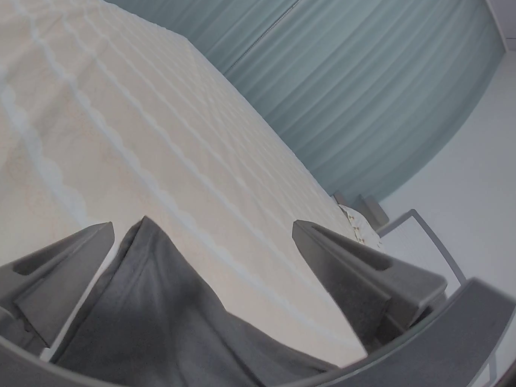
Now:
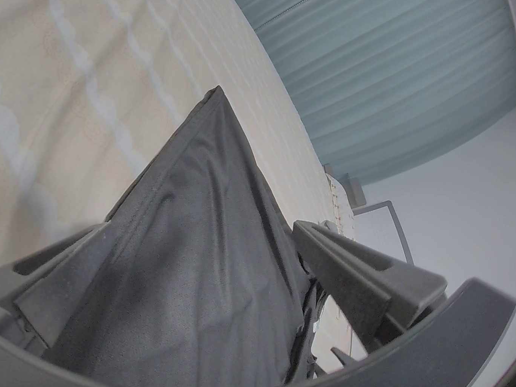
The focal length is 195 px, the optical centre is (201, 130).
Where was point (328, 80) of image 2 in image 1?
[314, 105]
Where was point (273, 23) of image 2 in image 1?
[243, 61]
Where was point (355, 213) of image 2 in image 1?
[380, 234]
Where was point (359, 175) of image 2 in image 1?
[372, 192]
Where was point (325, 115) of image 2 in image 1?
[321, 142]
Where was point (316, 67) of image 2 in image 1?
[299, 95]
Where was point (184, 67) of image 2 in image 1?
[65, 204]
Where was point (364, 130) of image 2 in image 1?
[366, 145]
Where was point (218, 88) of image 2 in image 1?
[144, 225]
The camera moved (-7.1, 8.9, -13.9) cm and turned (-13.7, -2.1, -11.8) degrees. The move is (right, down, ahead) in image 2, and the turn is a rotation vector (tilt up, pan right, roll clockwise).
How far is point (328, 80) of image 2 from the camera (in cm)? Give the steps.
Match in image 1: (314, 105)
Lens distortion: too large to triangulate
Estimated depth ≈ 128.5 cm
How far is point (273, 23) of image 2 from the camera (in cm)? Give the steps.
Match in image 1: (243, 61)
Lens distortion: too large to triangulate
Estimated depth ≈ 127.2 cm
